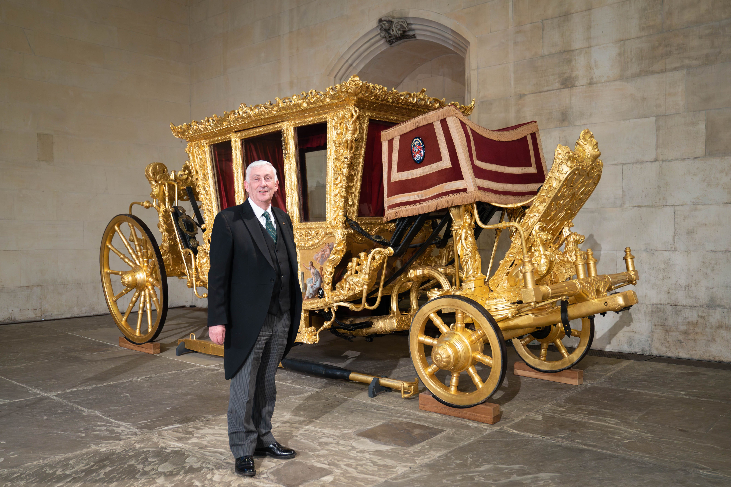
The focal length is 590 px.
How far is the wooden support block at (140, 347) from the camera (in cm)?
532.0
